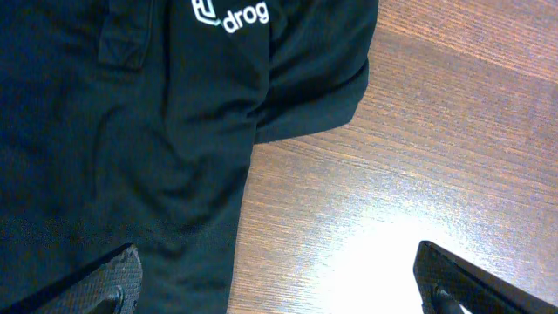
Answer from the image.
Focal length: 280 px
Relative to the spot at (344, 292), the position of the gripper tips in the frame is higher.
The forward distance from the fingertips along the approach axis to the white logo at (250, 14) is 12.4 centimeters.
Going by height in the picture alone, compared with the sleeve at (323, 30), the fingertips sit lower.
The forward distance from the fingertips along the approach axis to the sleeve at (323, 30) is 12.9 centimeters.
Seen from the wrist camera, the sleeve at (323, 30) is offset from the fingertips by 2.9 centimeters to the right.
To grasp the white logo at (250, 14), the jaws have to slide left.
